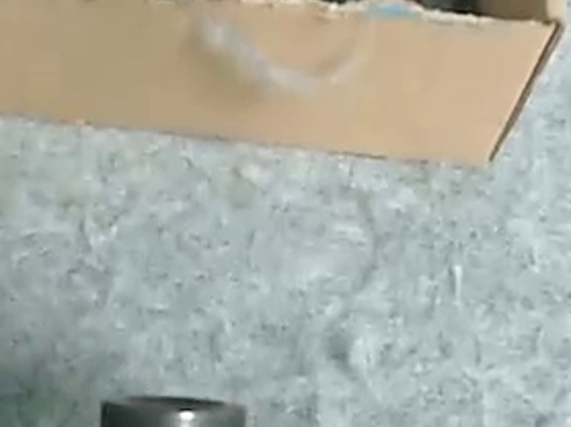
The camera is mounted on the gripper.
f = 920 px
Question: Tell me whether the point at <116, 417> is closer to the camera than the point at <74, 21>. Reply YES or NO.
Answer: YES.

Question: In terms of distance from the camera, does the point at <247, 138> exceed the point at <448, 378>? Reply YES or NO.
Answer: YES.

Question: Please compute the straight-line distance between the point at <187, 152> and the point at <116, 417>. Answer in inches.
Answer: 5.3

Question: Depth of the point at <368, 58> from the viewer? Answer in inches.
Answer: 8.8

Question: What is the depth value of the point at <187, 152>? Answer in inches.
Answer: 9.6

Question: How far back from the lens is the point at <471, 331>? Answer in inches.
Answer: 8.7

